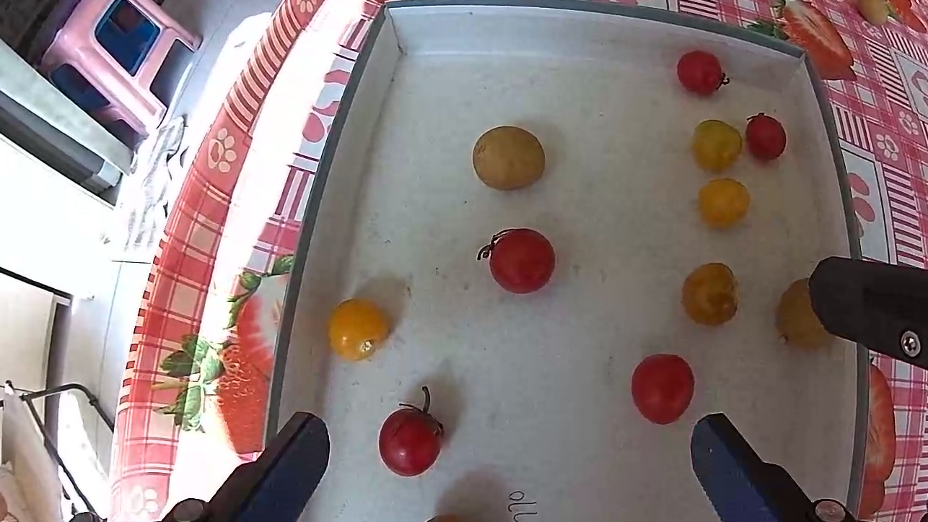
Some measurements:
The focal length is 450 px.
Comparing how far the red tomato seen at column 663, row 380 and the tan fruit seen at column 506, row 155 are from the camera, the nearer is the red tomato.
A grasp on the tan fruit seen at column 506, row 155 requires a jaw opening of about 2.8cm.
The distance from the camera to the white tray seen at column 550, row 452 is 15.3cm.
